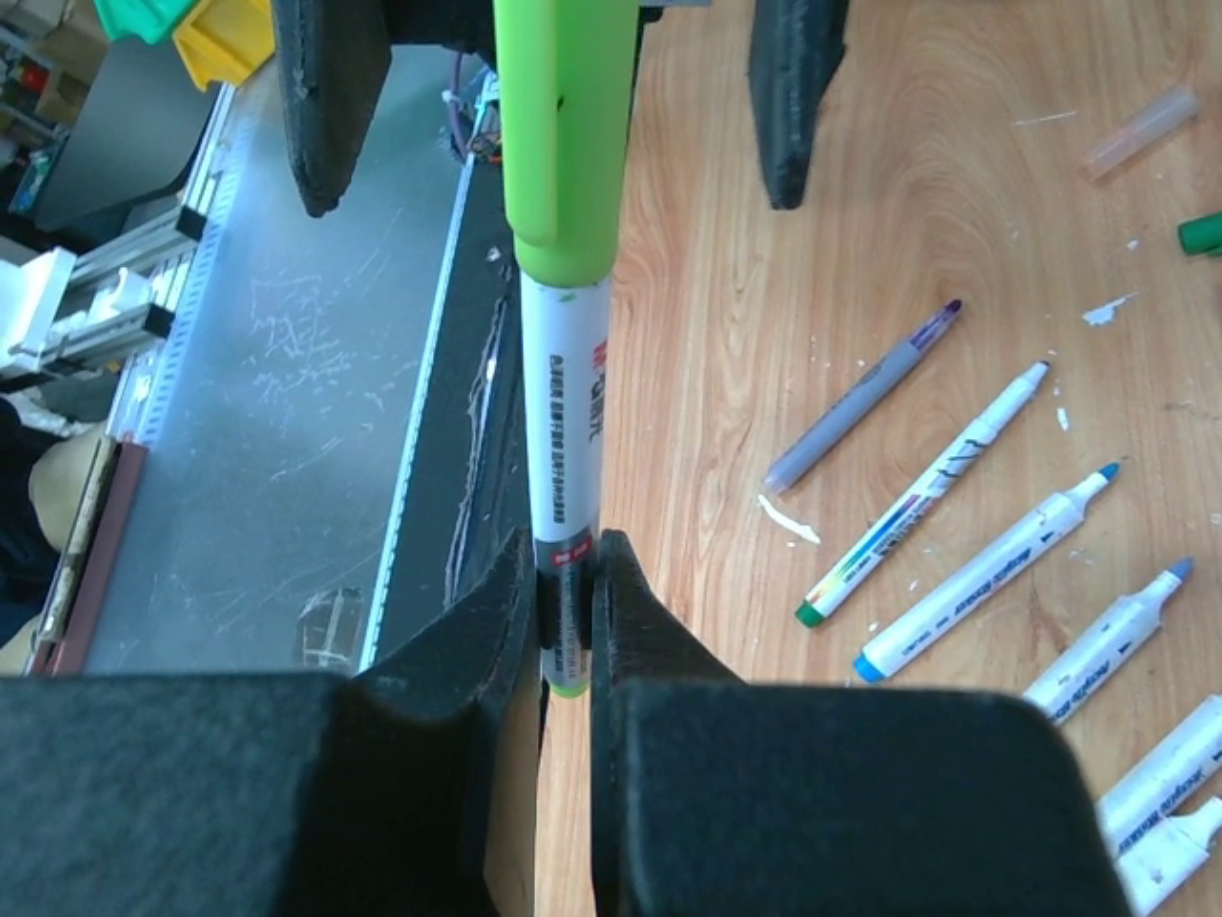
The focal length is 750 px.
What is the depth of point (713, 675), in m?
0.081
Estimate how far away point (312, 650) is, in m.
0.446
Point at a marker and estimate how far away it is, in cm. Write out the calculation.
Location: (1024, 543)
Edges: (860, 675), (1118, 466)
Apparent size = √((1118 − 860)² + (675 − 466)²) = 332 px
Real size ≈ 11.2 cm
Distance = focal length × real size ÷ apparent size = 750 × 11.2 ÷ 332 = 25.3 cm
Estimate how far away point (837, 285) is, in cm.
33.1
